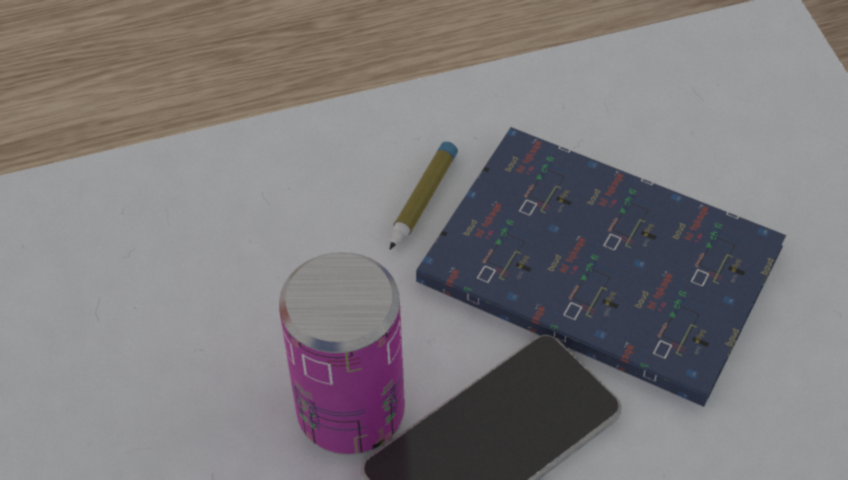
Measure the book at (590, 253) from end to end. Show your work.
True span ~ 20.0 cm
Opposite edges: (463, 198), (745, 321)
Span in the image = sqrt((745 - 463)**2 + (321 - 198)**2) = 308 px
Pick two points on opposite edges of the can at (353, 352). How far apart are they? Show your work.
True span ~ 6.3 cm
Opposite edges: (287, 357), (401, 349)
Span in the image = sqrt((401 - 287)**2 + (357 - 349)**2) = 114 px
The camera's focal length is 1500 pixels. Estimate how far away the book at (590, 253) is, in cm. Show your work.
Distance from the camera = focal length * true span / span in the image = 1500 * 20.0 / 308 = 97.4 cm
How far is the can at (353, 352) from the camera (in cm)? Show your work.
Distance from the camera = focal length * true span / span in the image = 1500 * 6.3 / 114 = 82.9 cm
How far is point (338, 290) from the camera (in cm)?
81.8
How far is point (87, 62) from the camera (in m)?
2.171
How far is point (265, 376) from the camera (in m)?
0.928
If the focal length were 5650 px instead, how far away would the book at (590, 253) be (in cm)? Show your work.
Distance from the camera = focal length * true span / span in the image = 5650 * 20.0 / 308 = 366.9 cm
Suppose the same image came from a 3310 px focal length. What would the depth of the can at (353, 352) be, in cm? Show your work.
Distance from the camera = focal length * true span / span in the image = 3310 * 6.3 / 114 = 182.9 cm
